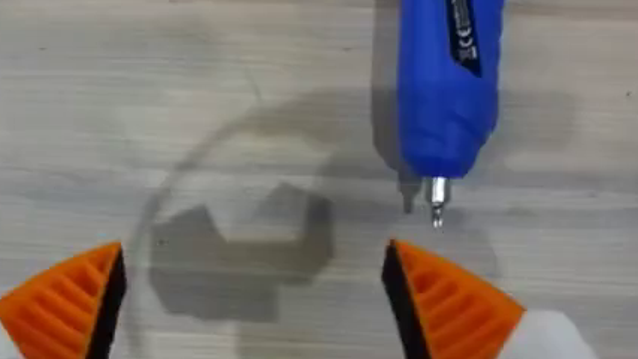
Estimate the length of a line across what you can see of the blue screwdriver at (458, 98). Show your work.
Real span: about 4.3 cm
Endpoints: (398, 98), (496, 98)
Apparent span = 496 - 398 = 98 px
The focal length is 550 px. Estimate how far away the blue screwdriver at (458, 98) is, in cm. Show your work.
Distance = focal length * real span / apparent span = 550 * 4.3 / 98 = 24.1 cm
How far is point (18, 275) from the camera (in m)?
0.31
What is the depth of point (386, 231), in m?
0.30
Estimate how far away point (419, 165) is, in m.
0.26
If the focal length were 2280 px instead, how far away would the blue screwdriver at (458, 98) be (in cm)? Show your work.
Distance = focal length * real span / apparent span = 2280 * 4.3 / 98 = 100.0 cm
